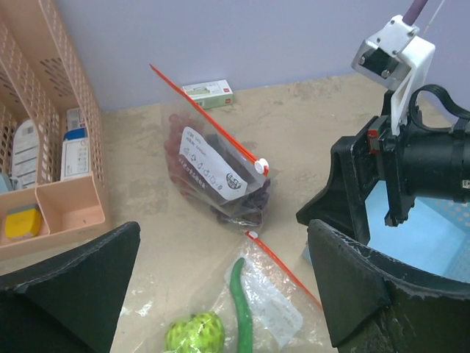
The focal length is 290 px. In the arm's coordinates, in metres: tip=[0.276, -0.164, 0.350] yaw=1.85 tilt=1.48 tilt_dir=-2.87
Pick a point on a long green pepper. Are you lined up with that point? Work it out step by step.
Long green pepper: pixel (244, 312)
Spot straight below the gripper: (216, 326)
Error right in the picture ≈ 0.041 m
Error up in the picture ≈ 0.029 m
Picture right, in the arm's axes = (cos(yaw), sin(yaw)) = (cos(1.85), sin(1.85)) = (-0.276, 0.961)
Picture up, in the arm's axes = (-sin(yaw), cos(yaw)) = (-0.961, -0.276)
Move = error right · picture right + error up · picture up = 0.041 · (-0.276, 0.961) + 0.029 · (-0.961, -0.276) = (-0.039, 0.031) m
Target = tip + move = (0.276, -0.164) + (-0.039, 0.031) = (0.237, -0.133) m
Distance to move = √((-0.039)² + 0.031²) = 0.050 m
Lined up (within 0.02 m)? 0.050 ≥ 0.02, so no
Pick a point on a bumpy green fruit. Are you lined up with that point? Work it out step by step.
Bumpy green fruit: pixel (200, 334)
Spot straight below the gripper: (216, 326)
Error right in the picture ≈ -0.020 m
Error up in the picture ≈ -0.010 m
Picture right, in the arm's axes = (cos(yaw), sin(yaw)) = (cos(1.85), sin(1.85)) = (-0.276, 0.961)
Picture up, in the arm's axes = (-sin(yaw), cos(yaw)) = (-0.961, -0.276)
Move = error right · picture right + error up · picture up = -0.020 · (-0.276, 0.961) + (-0.010) · (-0.961, -0.276) = (0.015, -0.016) m
Target = tip + move = (0.276, -0.164) + (0.015, -0.016) = (0.291, -0.180) m
Distance to move = √(0.015² + (-0.016)²) = 0.022 m
Lined up (within 0.02 m)? 0.022 ≥ 0.02, so no
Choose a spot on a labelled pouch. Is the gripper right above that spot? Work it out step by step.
Labelled pouch: pixel (213, 170)
Spot straight below the gripper: (216, 326)
Error right in the picture ≈ -0.013 m
Error up in the picture ≈ 0.175 m
Picture right, in the arm's axes = (cos(yaw), sin(yaw)) = (cos(1.85), sin(1.85)) = (-0.276, 0.961)
Picture up, in the arm's axes = (-sin(yaw), cos(yaw)) = (-0.961, -0.276)
Move = error right · picture right + error up · picture up = -0.013 · (-0.276, 0.961) + 0.175 · (-0.961, -0.276) = (-0.165, -0.061) m
Target = tip + move = (0.276, -0.164) + (-0.165, -0.061) = (0.111, -0.225) m
Distance to move = √((-0.165)² + (-0.061)²) = 0.176 m
Lined up (within 0.02 m)? 0.176 ≥ 0.02, so no
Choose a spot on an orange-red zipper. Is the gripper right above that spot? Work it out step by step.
Orange-red zipper: pixel (242, 150)
Spot straight below the gripper: (216, 326)
Error right in the picture ≈ 0.022 m
Error up in the picture ≈ 0.160 m
Picture right, in the arm's axes = (cos(yaw), sin(yaw)) = (cos(1.85), sin(1.85)) = (-0.276, 0.961)
Picture up, in the arm's axes = (-sin(yaw), cos(yaw)) = (-0.961, -0.276)
Move = error right · picture right + error up · picture up = 0.022 · (-0.276, 0.961) + 0.160 · (-0.961, -0.276) = (-0.160, -0.023) m
Target = tip + move = (0.276, -0.164) + (-0.160, -0.023) = (0.116, -0.187) m
Distance to move = √((-0.160)² + (-0.023)²) = 0.162 m
Lined up (within 0.02 m)? 0.162 ≥ 0.02, so no
